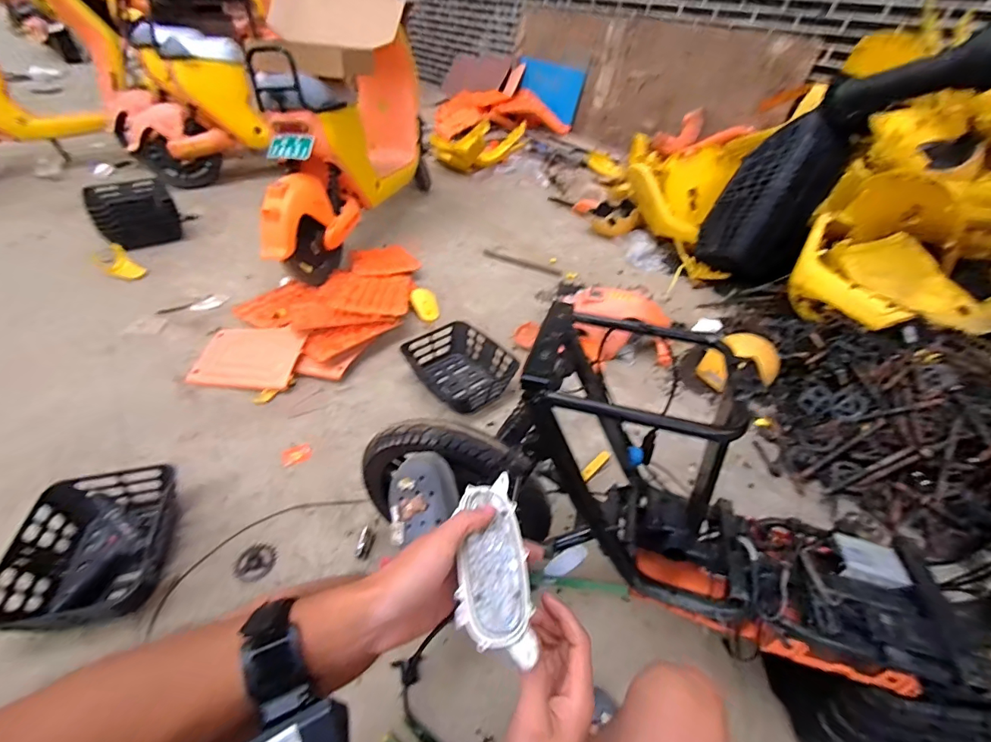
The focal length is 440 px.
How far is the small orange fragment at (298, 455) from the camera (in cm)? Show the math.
Edges: (281, 460), (311, 449)
Actual size ≈ 8.8 cm
Size in the image = sqrt((311 - 281)^2 + (460 - 449)^2) = 32 px
Depth = focal length * actual size / size in the image = 440 * 8.8 / 32 = 121.0 cm
